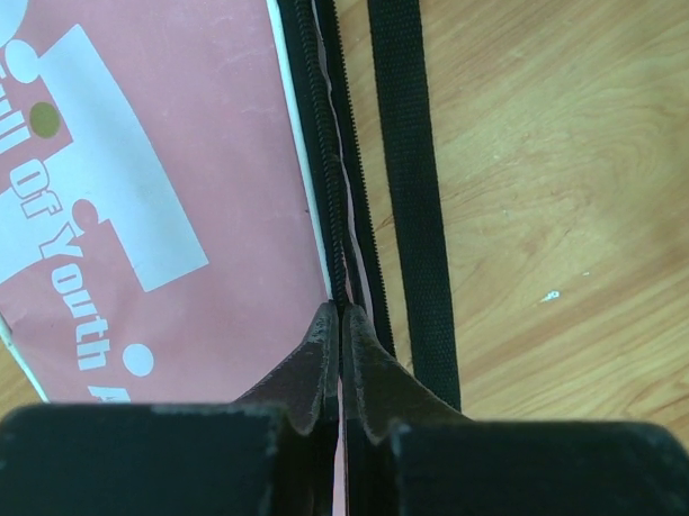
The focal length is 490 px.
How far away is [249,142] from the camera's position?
0.185m

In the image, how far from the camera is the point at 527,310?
0.196 meters

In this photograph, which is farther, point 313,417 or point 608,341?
point 608,341

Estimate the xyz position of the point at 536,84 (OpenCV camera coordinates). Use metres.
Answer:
(0.070, -0.063, 0.177)

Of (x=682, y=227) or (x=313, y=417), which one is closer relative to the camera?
(x=313, y=417)

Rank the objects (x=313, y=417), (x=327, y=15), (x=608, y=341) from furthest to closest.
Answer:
(x=608, y=341) → (x=327, y=15) → (x=313, y=417)

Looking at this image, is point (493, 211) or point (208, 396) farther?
point (208, 396)

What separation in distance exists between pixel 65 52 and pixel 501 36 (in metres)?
0.162

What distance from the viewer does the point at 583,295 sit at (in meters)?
0.193

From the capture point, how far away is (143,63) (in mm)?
181

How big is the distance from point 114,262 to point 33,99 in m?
0.070

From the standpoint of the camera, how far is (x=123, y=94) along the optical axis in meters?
0.185

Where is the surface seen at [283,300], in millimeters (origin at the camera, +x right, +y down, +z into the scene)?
(-25, 18, 199)

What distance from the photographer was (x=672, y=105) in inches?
6.89

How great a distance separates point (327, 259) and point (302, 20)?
3.40 inches

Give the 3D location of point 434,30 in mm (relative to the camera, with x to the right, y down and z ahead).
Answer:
(32, -82, 176)

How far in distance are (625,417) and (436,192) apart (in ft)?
0.413

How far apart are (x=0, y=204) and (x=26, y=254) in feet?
0.076

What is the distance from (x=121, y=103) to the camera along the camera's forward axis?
186mm

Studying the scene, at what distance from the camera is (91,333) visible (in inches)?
8.34

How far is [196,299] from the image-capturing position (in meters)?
0.203

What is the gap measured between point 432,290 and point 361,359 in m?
0.102

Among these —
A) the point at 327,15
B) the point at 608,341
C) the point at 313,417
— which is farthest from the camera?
the point at 608,341
